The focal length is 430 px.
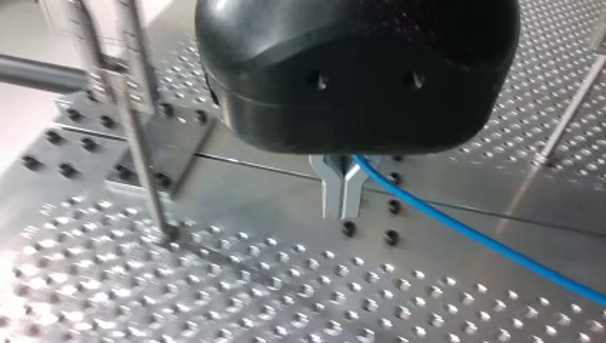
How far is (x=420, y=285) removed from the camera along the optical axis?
0.922 ft

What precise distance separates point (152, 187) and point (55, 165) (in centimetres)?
12.2

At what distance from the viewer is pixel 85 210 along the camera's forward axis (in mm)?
302

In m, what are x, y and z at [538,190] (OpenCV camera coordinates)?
(0.187, 0.008, 0.353)

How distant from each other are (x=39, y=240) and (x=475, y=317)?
0.28 metres

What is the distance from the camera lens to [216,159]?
1.147ft

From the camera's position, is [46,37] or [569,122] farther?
[46,37]

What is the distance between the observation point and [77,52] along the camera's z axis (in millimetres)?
1674

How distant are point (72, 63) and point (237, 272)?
5.430 feet

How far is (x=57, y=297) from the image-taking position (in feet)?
0.84

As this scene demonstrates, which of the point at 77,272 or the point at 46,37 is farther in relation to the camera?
the point at 46,37

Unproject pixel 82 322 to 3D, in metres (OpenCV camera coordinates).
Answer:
(-0.127, 0.080, 0.247)

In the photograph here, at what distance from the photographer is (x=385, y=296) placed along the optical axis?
0.28 m

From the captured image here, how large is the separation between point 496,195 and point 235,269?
212mm

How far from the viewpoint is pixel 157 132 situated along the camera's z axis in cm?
35.8

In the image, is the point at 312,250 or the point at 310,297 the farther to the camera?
the point at 312,250

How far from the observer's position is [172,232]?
294mm
